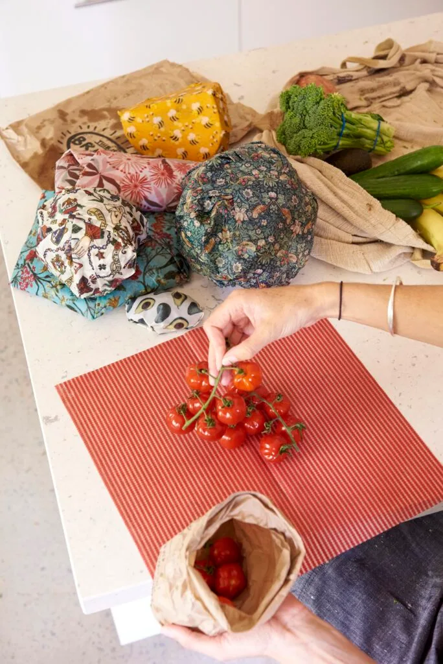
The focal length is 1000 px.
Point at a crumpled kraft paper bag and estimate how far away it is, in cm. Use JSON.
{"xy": [258, 566], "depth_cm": 105.0}
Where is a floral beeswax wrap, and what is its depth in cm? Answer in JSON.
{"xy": [142, 281], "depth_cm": 123.5}
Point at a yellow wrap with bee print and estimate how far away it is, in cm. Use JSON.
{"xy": [180, 123], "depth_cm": 135.0}
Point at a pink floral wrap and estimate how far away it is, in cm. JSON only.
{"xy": [125, 176], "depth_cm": 128.6}
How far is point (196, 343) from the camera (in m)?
1.236
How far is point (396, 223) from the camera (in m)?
1.286
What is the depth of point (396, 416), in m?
1.173
